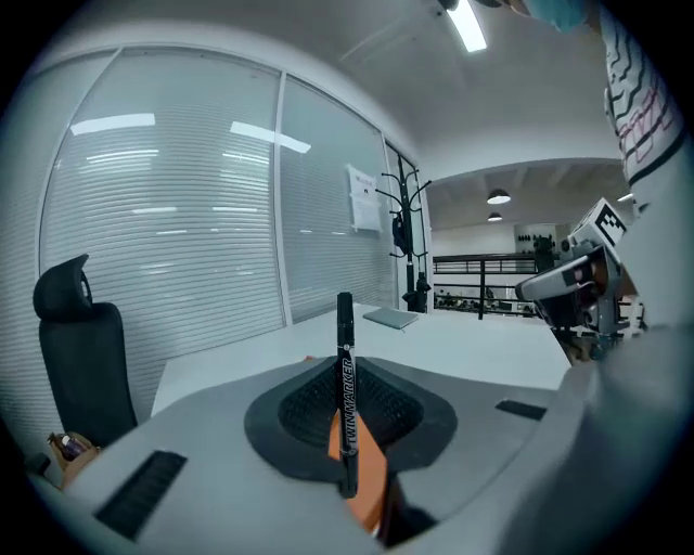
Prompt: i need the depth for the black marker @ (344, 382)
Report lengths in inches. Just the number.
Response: 3.7

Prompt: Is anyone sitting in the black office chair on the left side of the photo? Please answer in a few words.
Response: No, it is empty.

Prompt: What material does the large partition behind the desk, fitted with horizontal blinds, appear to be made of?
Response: Glass

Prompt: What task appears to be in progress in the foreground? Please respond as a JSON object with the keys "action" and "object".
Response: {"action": "holding or handling with a gripper", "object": "black twin marker"}

